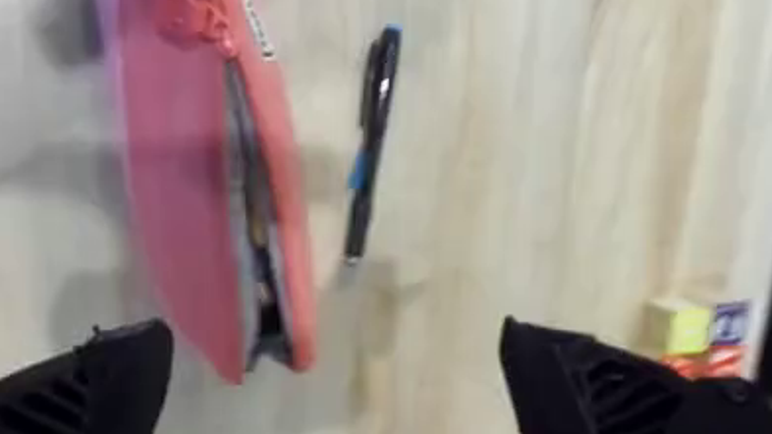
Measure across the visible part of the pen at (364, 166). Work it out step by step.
Actual size ≈ 13.2 cm
Edge pixels: (349, 261), (388, 27)
Size in the image = sqrt((388 - 349)^2 + (261 - 27)^2) = 237 px
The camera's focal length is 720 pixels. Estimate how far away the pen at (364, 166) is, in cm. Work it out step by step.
Depth = focal length * actual size / size in the image = 720 * 13.2 / 237 = 40.1 cm
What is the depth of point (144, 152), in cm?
34.8
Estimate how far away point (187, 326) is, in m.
0.373
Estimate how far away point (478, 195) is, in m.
0.440
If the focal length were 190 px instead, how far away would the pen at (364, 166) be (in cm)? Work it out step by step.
Depth = focal length * actual size / size in the image = 190 * 13.2 / 237 = 10.6 cm
